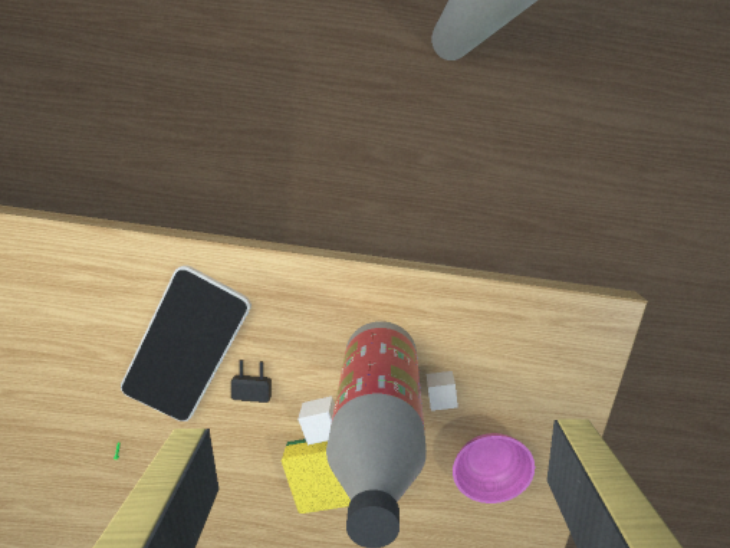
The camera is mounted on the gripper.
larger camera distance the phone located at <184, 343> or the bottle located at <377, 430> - the phone
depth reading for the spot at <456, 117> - 120 centimeters
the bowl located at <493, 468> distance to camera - 51 centimeters
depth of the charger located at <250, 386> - 48 centimeters
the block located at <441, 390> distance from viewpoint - 46 centimeters
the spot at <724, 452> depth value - 144 centimeters
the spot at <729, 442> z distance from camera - 143 centimeters
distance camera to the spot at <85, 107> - 125 centimeters
